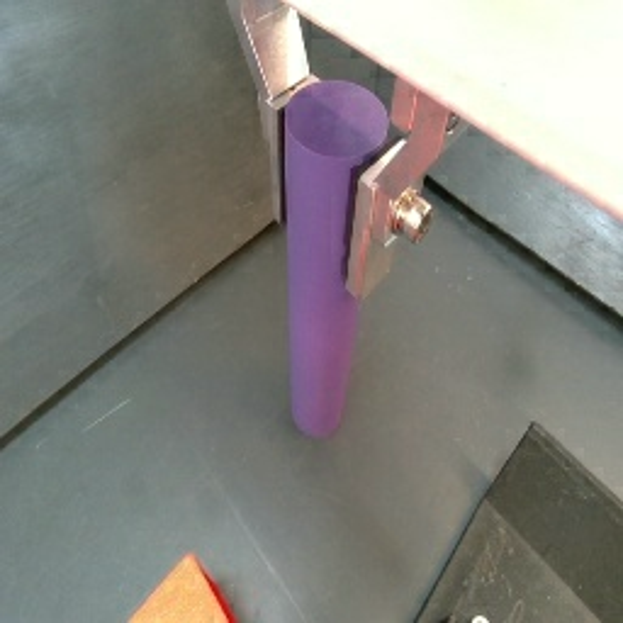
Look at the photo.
Camera-to-spot at pixel 76,27 range? [meters] Round it.
Answer:
Roughly 0.23 metres.
Camera-to-spot at pixel 96,174 range? [meters] Round it.
Answer:
Roughly 0.24 metres.
Camera-to-spot at pixel 298,397 range? [meters] Round it.
Answer:
Roughly 0.21 metres.
Camera-to-spot at pixel 363,466 range? [meters] Round it.
Answer:
Roughly 0.22 metres.
Camera-to-spot at pixel 161,195 range? [meters] Round it.
Answer:
Roughly 0.26 metres.
